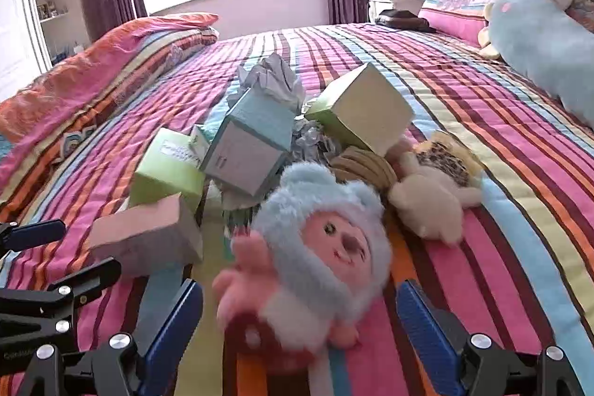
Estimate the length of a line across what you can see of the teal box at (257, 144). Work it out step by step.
Physical size ~ 4.4 cm
Opposite edges: (221, 125), (285, 159)
Apparent size = sqrt((285 - 221)**2 + (159 - 125)**2) = 72 px
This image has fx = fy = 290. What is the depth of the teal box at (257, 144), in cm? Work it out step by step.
Distance = focal length * physical size / apparent size = 290 * 4.4 / 72 = 17.7 cm
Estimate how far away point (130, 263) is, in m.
0.182
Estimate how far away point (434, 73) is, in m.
0.469
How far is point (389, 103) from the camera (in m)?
0.188
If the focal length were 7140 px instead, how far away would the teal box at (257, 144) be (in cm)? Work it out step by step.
Distance = focal length * physical size / apparent size = 7140 * 4.4 / 72 = 436.3 cm
